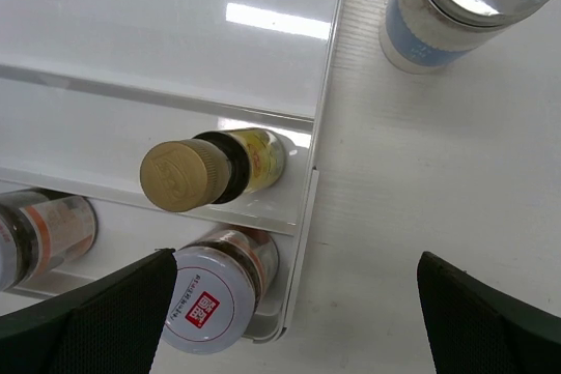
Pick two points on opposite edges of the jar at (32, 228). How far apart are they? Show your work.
True span ~ 6.1 cm
Edges: (25, 189), (41, 274)
Span in pixels = sqrt((41 - 25)**2 + (274 - 189)**2) = 86 px
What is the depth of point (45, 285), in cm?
32.2
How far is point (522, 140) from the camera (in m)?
0.297
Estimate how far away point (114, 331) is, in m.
0.105
